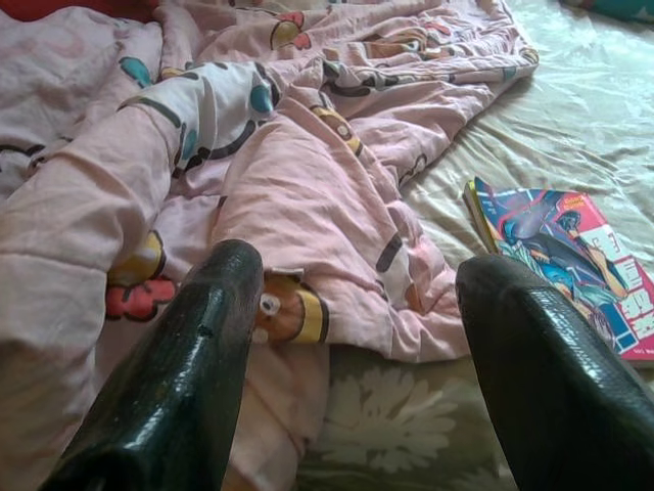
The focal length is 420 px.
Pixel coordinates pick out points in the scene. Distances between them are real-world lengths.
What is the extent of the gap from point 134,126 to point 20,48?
0.559 feet

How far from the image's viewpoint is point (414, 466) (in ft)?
1.03

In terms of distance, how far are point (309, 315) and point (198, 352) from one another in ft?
0.63

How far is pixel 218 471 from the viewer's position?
7.0 centimetres

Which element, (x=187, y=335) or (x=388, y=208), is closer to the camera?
(x=187, y=335)

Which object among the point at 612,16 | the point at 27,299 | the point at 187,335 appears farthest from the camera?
the point at 612,16

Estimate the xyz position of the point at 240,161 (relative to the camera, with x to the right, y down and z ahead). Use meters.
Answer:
(-0.074, -0.074, 0.364)

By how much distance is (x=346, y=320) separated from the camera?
258 millimetres

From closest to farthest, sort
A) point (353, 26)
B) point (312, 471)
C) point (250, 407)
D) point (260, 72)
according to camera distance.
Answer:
point (250, 407)
point (312, 471)
point (260, 72)
point (353, 26)

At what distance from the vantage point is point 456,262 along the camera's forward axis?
37.9 cm

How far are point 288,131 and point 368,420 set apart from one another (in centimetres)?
25.0

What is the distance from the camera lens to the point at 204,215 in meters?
0.36

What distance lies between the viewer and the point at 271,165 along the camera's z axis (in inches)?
12.94

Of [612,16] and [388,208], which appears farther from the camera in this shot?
[612,16]

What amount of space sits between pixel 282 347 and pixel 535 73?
0.71 m

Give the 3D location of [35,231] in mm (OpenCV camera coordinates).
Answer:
(-152, -6, 216)

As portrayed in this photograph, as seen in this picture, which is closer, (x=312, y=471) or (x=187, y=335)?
(x=187, y=335)

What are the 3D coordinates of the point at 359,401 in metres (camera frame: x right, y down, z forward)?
(0.027, 0.118, 0.305)

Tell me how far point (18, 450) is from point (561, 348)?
0.978 ft

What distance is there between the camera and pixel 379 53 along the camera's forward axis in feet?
1.94

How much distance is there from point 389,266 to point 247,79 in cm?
25.9

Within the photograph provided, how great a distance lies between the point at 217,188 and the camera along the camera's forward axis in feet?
1.30

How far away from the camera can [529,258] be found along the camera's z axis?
1.259 ft
